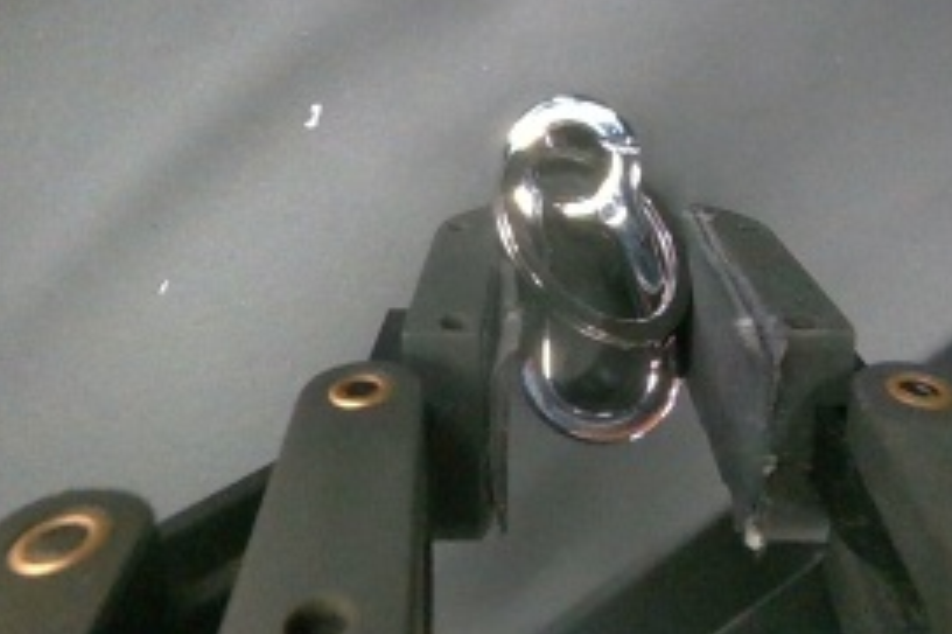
how long is the shiny metal snap hook located at (582, 229) actually, not in the image
(in centimetres) Roughly is fine.

~5 cm

For a two-finger grasp, how wide is the shiny metal snap hook located at (582, 229) (centimetres)? Roughly is fine.

~2 cm

How far into the scene is the shiny metal snap hook located at (582, 229), counting from the camera (centimetres)? Roughly is fine.

~9 cm

